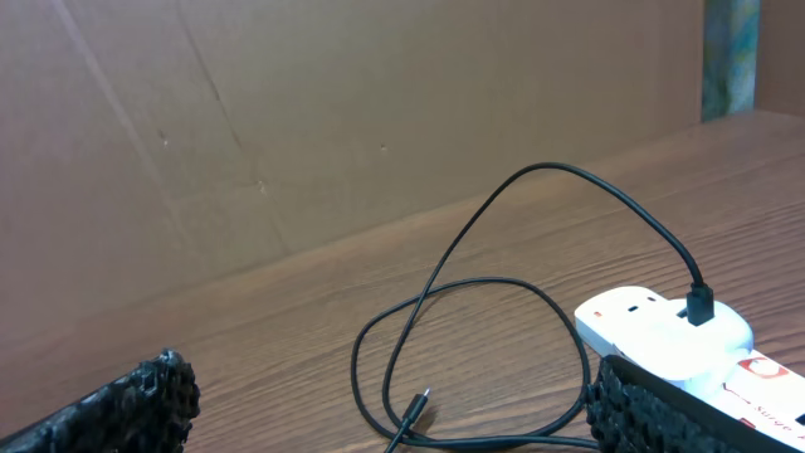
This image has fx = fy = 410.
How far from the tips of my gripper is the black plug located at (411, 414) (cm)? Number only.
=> 22.6
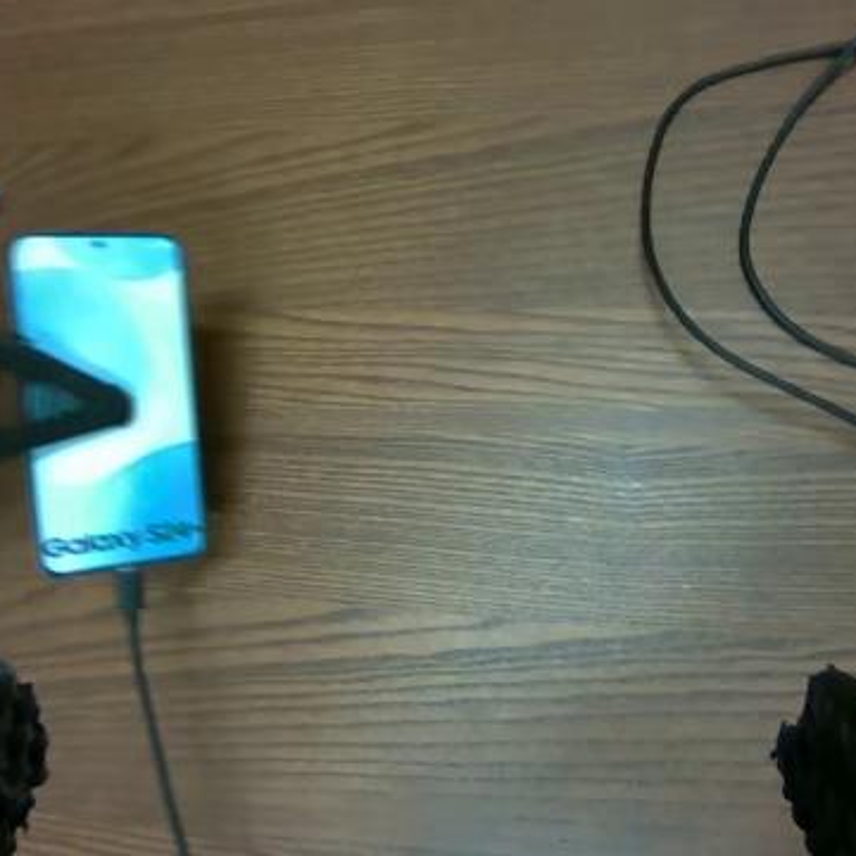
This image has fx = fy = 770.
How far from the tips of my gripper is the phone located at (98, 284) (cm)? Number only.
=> 31.9
